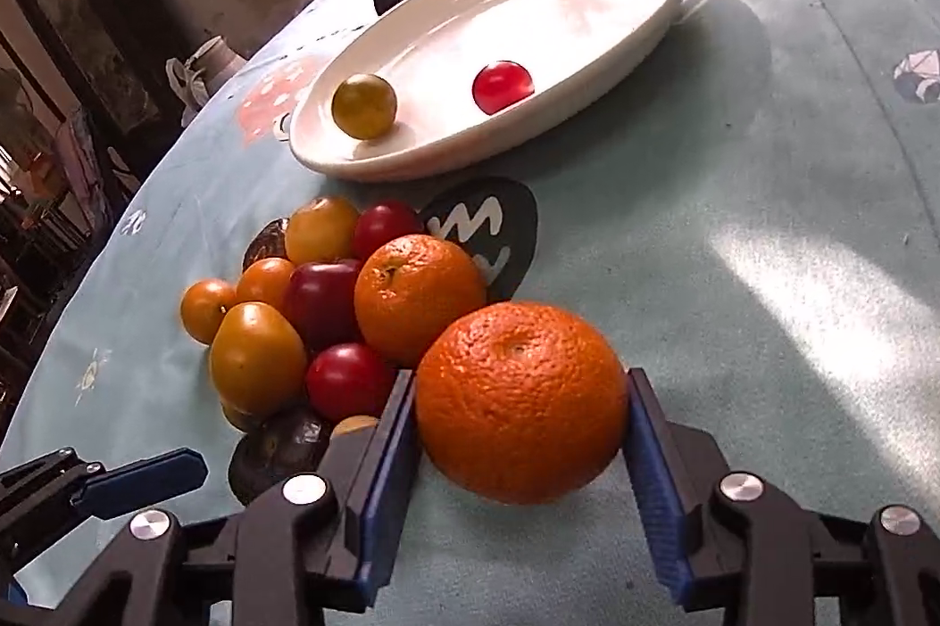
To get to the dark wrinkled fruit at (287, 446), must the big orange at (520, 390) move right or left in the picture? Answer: left
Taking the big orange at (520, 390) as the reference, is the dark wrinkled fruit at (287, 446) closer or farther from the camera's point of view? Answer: farther
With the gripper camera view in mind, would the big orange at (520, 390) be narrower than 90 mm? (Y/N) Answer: Y
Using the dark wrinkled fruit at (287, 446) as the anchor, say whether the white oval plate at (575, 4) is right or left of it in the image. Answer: right
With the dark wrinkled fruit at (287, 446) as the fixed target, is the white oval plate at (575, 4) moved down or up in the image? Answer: down
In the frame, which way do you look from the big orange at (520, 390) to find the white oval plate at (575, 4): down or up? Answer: up
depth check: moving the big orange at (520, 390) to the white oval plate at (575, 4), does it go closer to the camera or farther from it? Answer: farther
